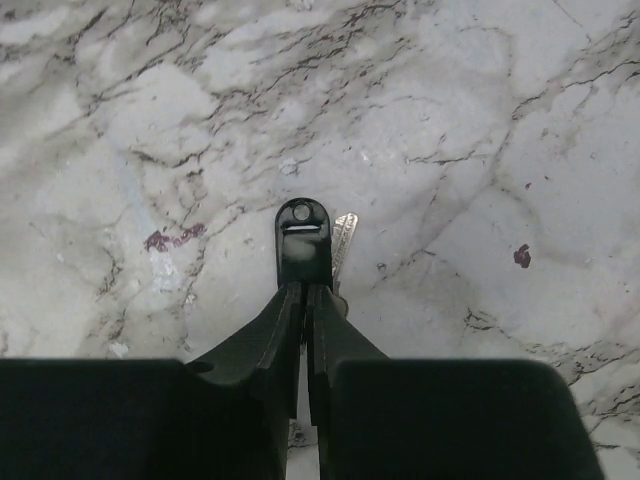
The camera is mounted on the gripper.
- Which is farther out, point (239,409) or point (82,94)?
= point (82,94)
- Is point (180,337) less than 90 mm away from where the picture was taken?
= Nope.
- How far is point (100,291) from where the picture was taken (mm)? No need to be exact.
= 157
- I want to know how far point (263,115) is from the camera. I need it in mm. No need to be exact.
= 161
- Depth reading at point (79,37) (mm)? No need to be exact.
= 157
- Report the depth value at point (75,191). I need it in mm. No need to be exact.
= 157
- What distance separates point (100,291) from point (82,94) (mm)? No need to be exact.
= 80
